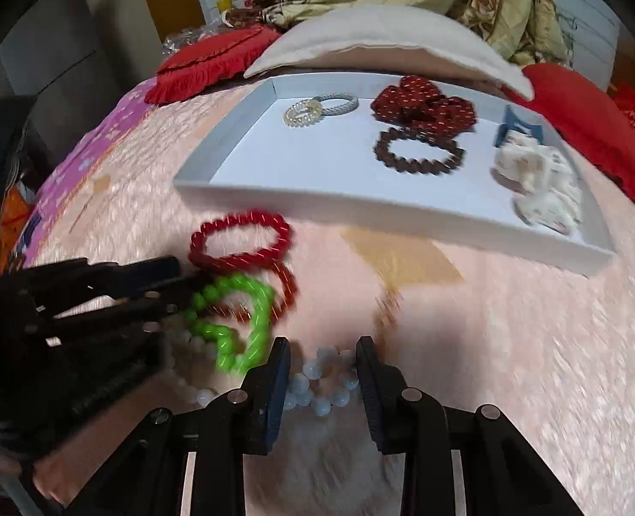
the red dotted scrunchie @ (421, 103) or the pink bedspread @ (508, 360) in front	The pink bedspread.
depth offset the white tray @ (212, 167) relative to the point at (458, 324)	89 millimetres.
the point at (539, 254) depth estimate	126 millimetres.
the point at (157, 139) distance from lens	298 millimetres.
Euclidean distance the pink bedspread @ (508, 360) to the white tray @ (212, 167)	258 millimetres.
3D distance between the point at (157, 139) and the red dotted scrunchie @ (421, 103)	334 millimetres.
